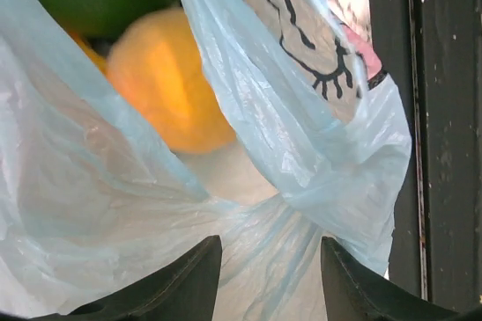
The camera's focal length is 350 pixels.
**Question:** Give me the fingertip distance to the bag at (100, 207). (Unit: mm) Format: JSON
**Answer:** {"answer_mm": 102}

**Question:** Lateral shift needed to align the end effector with the green fruit, in mm? Format: JSON Count right as positive.
**Answer:** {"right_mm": -89}

**Question:** For this image, determine the depth of the green fruit. (Unit: mm) Format: JSON
**Answer:** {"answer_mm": 171}

